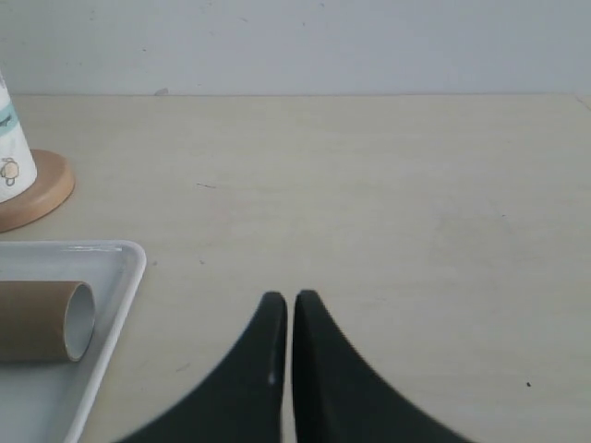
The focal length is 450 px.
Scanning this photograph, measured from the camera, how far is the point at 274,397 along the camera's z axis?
7.2cm

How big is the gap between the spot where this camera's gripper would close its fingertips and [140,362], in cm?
23.0

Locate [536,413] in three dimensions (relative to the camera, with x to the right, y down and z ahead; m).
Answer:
(0.146, 0.126, 0.276)

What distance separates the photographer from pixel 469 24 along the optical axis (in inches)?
23.68

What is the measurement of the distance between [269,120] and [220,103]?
0.091 meters

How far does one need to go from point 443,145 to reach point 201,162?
286mm

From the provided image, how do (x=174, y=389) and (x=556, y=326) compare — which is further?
(x=556, y=326)

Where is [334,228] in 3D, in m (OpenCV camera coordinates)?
(0.038, 0.023, 0.421)

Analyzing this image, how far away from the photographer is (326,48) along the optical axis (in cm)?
62.8

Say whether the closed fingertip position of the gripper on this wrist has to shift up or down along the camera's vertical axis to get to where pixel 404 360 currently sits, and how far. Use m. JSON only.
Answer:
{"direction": "down", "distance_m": 0.074}

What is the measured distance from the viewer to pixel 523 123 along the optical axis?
585 millimetres

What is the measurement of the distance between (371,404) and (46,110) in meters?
0.700

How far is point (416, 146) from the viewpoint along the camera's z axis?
0.544 meters

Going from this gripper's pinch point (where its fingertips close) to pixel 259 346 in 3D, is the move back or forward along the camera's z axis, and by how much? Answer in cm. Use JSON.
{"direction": "back", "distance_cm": 3.3}

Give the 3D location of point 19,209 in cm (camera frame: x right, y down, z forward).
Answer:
(-25.6, 0.6, 42.9)

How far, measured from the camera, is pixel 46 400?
0.289 meters

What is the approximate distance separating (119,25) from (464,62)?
47.3 centimetres

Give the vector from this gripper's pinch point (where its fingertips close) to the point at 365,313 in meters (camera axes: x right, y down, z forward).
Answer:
(0.053, 0.050, 0.220)

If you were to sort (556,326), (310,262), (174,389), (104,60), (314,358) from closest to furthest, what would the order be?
(314,358) → (174,389) → (556,326) → (310,262) → (104,60)

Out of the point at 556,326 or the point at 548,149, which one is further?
the point at 548,149

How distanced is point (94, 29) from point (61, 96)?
0.410ft

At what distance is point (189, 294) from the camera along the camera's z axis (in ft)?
1.177

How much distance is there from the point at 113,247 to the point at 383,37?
44.0 cm

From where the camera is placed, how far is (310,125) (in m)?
0.592

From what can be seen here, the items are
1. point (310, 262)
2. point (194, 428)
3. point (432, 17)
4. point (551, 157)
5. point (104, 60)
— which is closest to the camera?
point (194, 428)

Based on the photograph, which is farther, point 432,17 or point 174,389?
point 432,17

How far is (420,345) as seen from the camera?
31.6 cm
